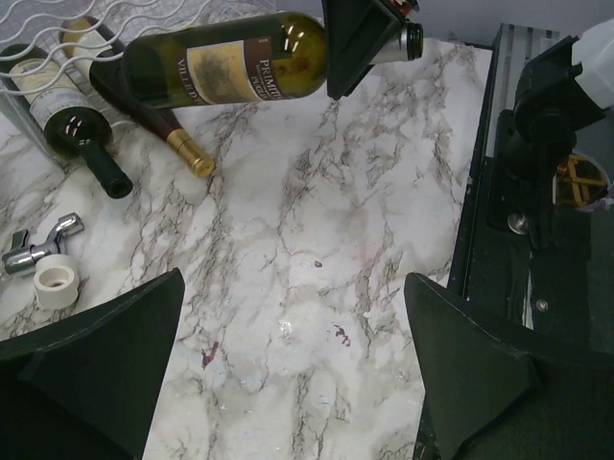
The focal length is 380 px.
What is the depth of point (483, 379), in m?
0.08
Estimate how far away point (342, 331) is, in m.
0.38
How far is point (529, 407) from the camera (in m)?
0.07
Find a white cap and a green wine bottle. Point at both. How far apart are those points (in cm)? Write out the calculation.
White cap: pixel (56, 277), depth ≈ 37.1 cm
Green wine bottle: pixel (263, 57), depth ≈ 32.2 cm
Difference across the image ≈ 28.9 cm
Depth difference = 37.1 - 32.2 = 4.9 cm
Straight-line distance = √(difference across the image² + depth difference²) = √(28.9² + 4.9²) = 29.3 cm
